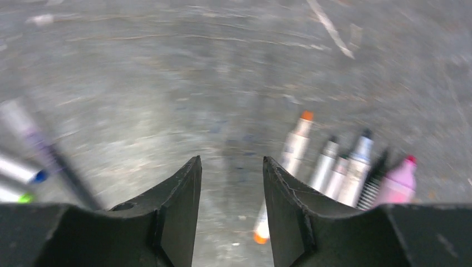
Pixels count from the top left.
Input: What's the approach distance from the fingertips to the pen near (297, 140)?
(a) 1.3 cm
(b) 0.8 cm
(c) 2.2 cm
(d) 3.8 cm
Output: d
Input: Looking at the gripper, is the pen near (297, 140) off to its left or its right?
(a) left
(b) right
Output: b
